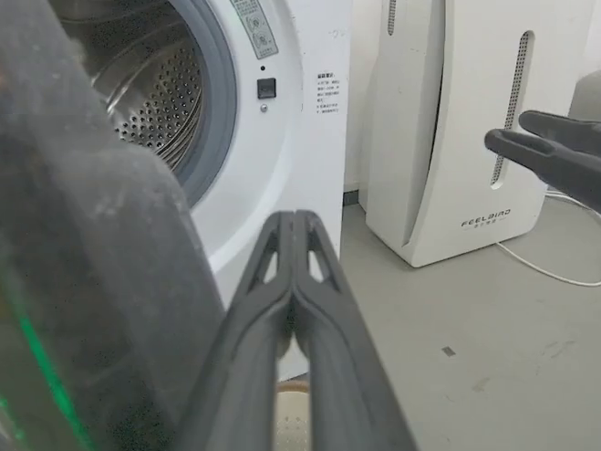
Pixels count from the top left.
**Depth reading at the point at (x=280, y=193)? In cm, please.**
53.9 centimetres.

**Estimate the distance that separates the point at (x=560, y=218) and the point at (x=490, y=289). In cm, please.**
40.3 centimetres.

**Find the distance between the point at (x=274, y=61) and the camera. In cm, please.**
47.5 centimetres.

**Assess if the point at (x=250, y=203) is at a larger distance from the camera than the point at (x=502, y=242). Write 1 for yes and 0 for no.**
0

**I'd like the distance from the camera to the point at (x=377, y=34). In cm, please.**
102.9 centimetres.

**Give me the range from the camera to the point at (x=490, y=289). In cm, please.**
93.7 centimetres.

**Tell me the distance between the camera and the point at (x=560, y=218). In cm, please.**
117.0 centimetres.

